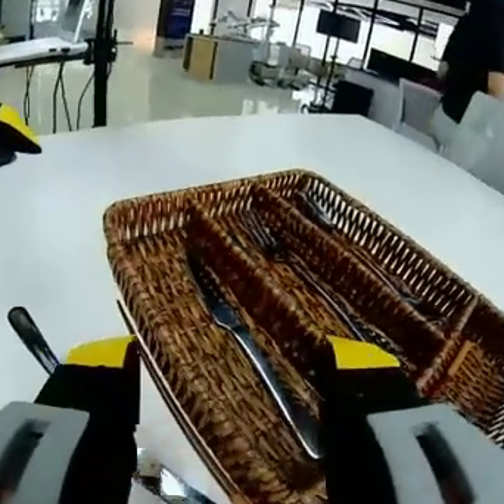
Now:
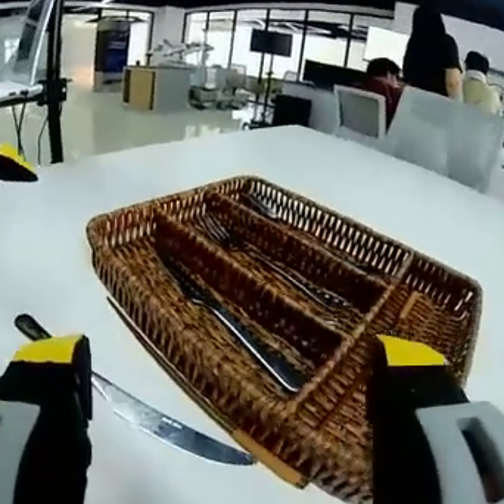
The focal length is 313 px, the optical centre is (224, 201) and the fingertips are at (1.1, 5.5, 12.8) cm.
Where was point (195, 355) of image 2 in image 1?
[206, 395]
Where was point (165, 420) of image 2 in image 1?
[164, 472]
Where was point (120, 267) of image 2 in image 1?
[132, 273]
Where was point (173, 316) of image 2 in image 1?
[189, 339]
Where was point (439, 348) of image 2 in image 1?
[479, 414]
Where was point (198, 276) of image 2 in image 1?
[229, 290]
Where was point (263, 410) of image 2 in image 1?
[272, 474]
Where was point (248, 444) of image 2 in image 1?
out of view
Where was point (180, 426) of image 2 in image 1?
[177, 480]
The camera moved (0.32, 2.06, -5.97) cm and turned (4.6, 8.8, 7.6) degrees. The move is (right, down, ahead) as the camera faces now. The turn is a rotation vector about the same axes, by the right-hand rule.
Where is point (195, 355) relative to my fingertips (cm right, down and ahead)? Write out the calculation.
In image 1: (206, 395)
Lens distortion: too large to triangulate
Estimated depth ≈ 18.4 cm
Right of the camera ≈ -1.9 cm
Down from the camera ≈ 10.0 cm
Offset = (right, down, depth) - fingertips = (-1.9, 10.0, 18.4) - (1.1, 5.5, 12.8) = (-3.0, 4.5, 5.6) cm
If I closed now, would that point be between the fingertips? no
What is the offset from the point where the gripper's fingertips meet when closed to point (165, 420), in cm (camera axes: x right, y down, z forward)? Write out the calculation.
In image 1: (164, 472)
Lens distortion: too large to triangulate
Estimated depth ≈ 17.0 cm
Right of the camera ≈ -4.0 cm
Down from the camera ≈ 14.8 cm
Offset = (right, down, depth) - fingertips = (-4.0, 14.8, 17.0) - (1.1, 5.5, 12.8) = (-5.1, 9.3, 4.2) cm
If I closed now, would that point be between the fingertips? no
